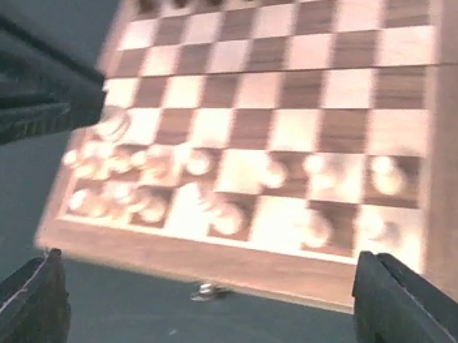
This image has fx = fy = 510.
**Question:** Is the target, the checkered board seen at column 355, row 71, left or right of where the fingers are?
**Answer:** right

**Question:** How far is the checkered board seen at column 355, row 71 from where the picture was taken in cm? Digits only.
**Answer:** 32.2

